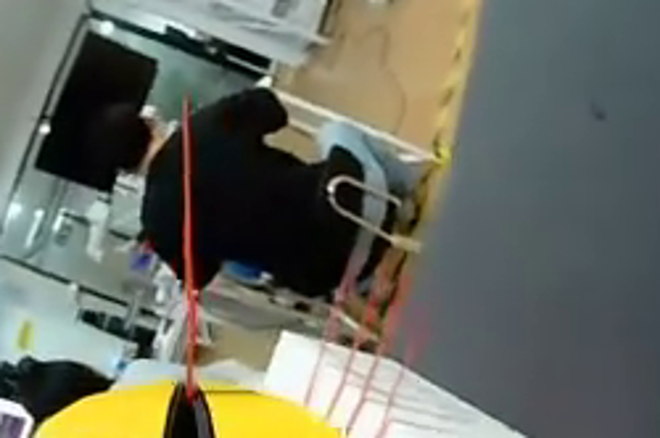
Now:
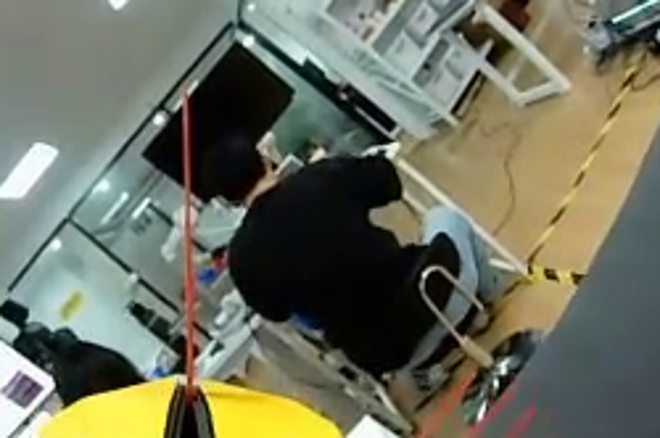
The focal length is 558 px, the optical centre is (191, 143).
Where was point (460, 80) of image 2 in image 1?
[318, 0]
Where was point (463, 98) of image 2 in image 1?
[325, 16]
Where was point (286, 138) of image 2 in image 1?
[167, 107]
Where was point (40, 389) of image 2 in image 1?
[23, 422]
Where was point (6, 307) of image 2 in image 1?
out of view
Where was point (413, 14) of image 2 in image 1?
out of view
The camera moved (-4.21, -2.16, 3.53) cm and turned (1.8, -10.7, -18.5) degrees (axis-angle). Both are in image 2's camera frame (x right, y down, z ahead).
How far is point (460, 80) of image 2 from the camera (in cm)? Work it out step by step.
In image 1: (318, 0)
Lens distortion: too large to triangulate
Depth by eye ≈ 432.1 cm
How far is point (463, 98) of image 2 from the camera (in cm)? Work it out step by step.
In image 1: (325, 16)
Lens distortion: too large to triangulate
Depth by eye ≈ 437.3 cm
